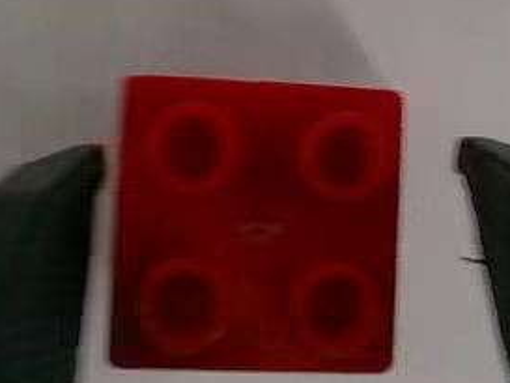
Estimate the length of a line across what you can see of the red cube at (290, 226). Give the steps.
Actual size ~ 3.4 cm
Edge pixels: (115, 220), (397, 231)
Size in pixels = sqrt((397 - 115)**2 + (231 - 220)**2) = 282 px
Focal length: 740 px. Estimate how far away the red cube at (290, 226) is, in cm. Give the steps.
Depth = focal length * actual size / size in pixels = 740 * 3.4 / 282 = 8.9 cm
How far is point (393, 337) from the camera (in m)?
0.090
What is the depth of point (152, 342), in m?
0.088
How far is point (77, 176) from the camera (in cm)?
8.9
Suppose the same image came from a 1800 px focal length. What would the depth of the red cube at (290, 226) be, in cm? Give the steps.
Depth = focal length * actual size / size in pixels = 1800 * 3.4 / 282 = 21.7 cm
